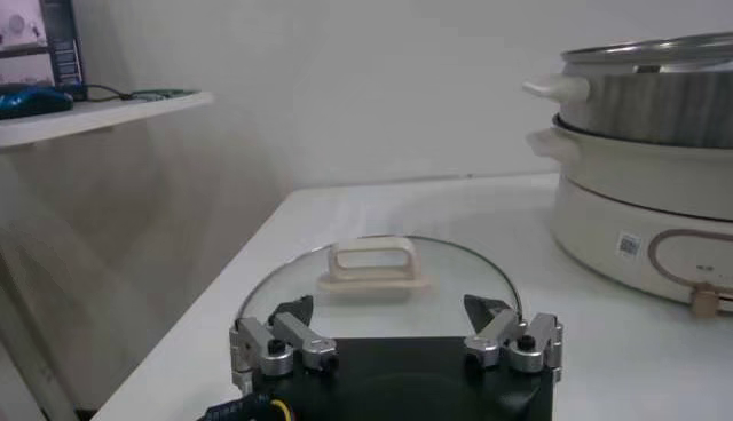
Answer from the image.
- the spot at pixel (44, 386) camera range: 104.6 centimeters
- the spot at pixel (447, 141) distance from lens: 71.8 centimeters
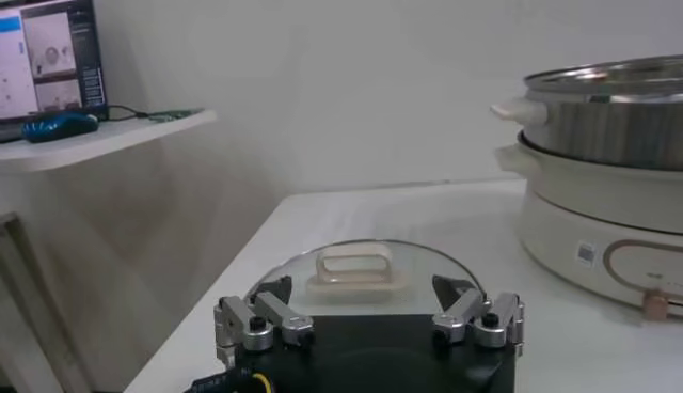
- the spot at pixel (508, 221) camera range: 55.5 centimeters
- the spot at pixel (270, 269) distance from lens: 50.3 centimeters
